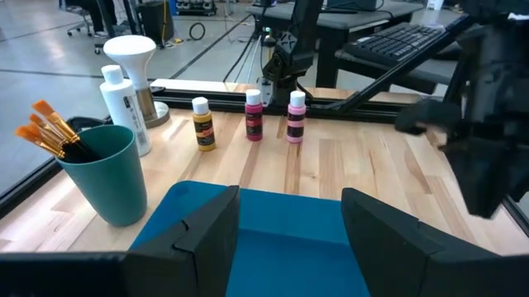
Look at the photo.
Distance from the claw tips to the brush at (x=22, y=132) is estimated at 12.0 inches.
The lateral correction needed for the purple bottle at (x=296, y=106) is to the right.
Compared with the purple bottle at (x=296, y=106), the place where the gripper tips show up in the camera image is lower.
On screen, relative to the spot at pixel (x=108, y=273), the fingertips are higher.
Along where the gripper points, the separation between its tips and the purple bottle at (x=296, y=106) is 15.5 inches.
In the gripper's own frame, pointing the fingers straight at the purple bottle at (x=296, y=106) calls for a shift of 1.7 inches right and 1.4 inches down.
